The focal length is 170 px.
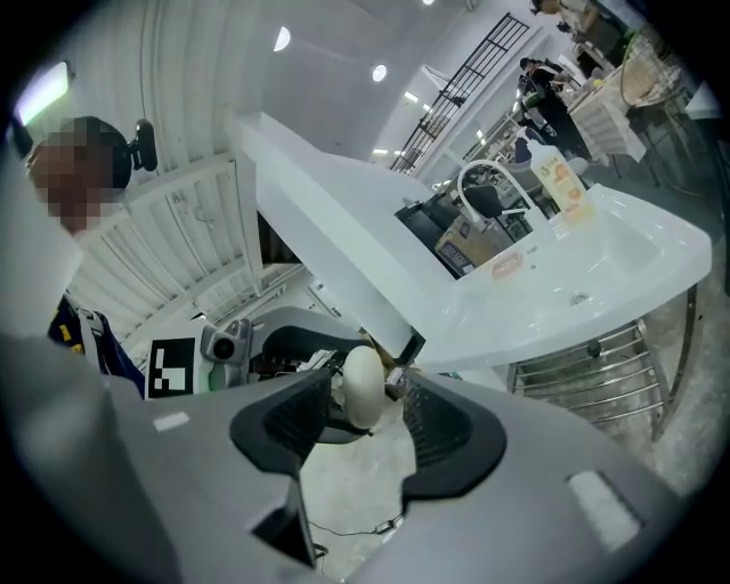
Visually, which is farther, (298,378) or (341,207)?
(341,207)

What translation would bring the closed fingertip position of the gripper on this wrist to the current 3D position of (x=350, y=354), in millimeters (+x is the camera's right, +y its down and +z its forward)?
(-5, -7, 7)

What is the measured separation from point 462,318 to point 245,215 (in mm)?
2241

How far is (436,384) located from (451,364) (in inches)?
16.38

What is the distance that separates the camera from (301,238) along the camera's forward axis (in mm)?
1516

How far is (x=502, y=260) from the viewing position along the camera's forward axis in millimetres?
545

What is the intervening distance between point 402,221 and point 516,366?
114.5 centimetres

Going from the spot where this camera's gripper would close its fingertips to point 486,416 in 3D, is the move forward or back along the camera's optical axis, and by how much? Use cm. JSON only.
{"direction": "back", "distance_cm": 5.7}

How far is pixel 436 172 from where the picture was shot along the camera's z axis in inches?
183.02

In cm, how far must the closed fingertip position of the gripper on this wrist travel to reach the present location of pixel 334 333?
3.6

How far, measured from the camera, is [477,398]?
6.1 centimetres

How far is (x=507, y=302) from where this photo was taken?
41.2 centimetres

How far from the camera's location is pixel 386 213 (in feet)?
2.549

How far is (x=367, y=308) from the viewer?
1.558 m

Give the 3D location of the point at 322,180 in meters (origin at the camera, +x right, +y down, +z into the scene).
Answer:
(-0.208, -0.481, 0.694)

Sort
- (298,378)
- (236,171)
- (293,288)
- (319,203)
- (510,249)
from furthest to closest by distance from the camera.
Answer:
(293,288) → (236,171) → (319,203) → (510,249) → (298,378)

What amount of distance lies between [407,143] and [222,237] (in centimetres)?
595.4

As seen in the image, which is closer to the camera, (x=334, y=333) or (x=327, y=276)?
(x=334, y=333)

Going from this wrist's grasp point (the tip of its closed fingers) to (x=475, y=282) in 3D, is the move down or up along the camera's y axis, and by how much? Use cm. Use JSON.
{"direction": "up", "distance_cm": 7.2}

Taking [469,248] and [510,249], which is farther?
[469,248]

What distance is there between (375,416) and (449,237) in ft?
3.369

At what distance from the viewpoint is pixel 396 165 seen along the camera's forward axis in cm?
533.0

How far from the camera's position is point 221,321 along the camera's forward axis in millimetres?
3066

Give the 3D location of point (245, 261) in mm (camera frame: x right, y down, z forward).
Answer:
(-1861, -385, 2287)

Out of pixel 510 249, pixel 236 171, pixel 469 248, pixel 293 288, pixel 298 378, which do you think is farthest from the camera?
pixel 293 288

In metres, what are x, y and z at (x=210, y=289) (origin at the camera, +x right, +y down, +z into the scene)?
(-2.374, 0.031, 2.060)

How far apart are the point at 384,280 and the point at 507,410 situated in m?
0.719
